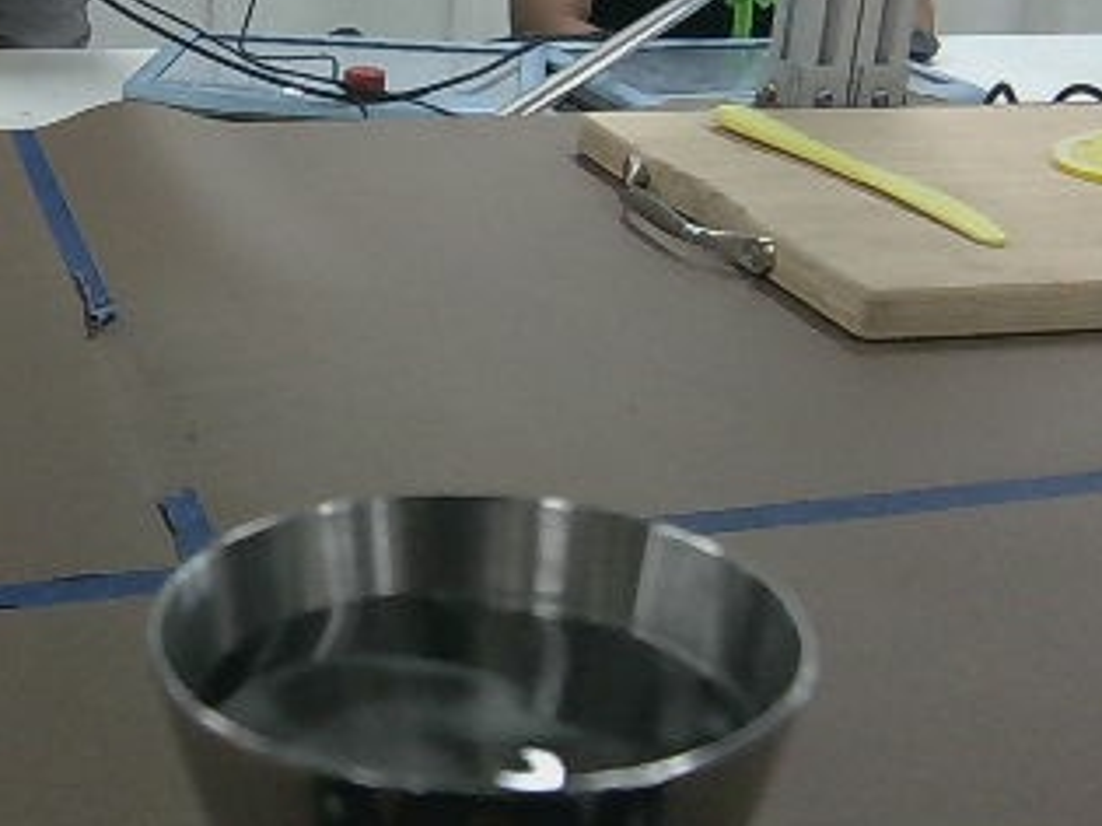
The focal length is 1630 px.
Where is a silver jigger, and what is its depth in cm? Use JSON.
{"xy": [484, 726], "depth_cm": 18.0}
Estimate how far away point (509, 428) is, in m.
0.442
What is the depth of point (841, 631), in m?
0.349
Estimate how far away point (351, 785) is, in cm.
13.9
